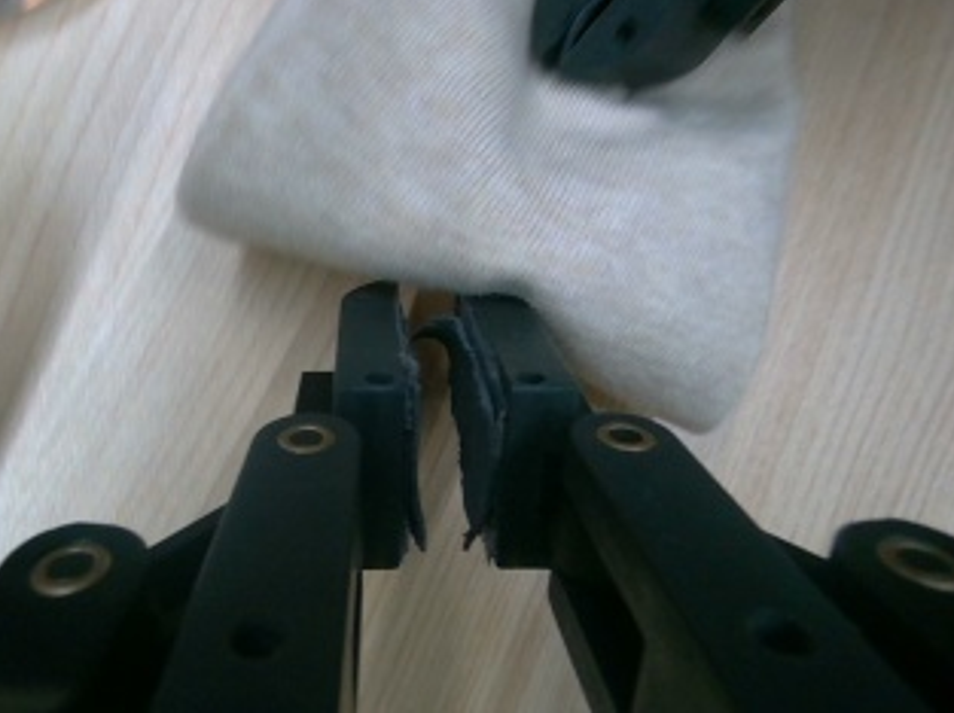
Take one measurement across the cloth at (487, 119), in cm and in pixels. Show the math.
Actual size: about 7.0 cm
Opposite edges: (267, 26), (778, 242)
Apparent size = sqrt((778 - 267)^2 + (242 - 26)^2) = 555 px
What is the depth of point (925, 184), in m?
0.120
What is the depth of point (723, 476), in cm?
11.3
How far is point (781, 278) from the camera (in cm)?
11.7
